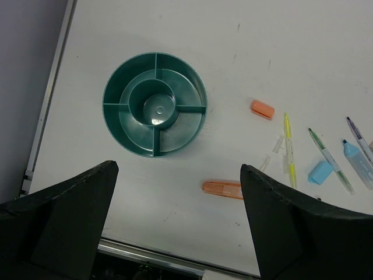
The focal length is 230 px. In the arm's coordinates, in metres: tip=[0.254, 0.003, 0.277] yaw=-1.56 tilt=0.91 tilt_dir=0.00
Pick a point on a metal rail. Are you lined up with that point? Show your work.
Metal rail: pixel (175, 259)
Spot straight below the gripper: (181, 155)
Error right in the image ≈ -0.010 m
Error up in the image ≈ -0.193 m
Image right, in the arm's axes = (cos(yaw), sin(yaw)) = (cos(-1.56), sin(-1.56)) = (0.011, -1.000)
Image up, in the arm's axes = (-sin(yaw), cos(yaw)) = (1.000, 0.011)
Move = error right × image right + error up × image up = -0.010 × (0.011, -1.000) + (-0.193) × (1.000, 0.011) = (-0.193, 0.008) m
New position = tip + move = (0.254, 0.003) + (-0.193, 0.008) = (0.061, 0.011) m
Distance to move = √((-0.193)² + 0.008²) = 0.193 m
Lined up (within 0.02 m)? 0.193 ≥ 0.02, so no
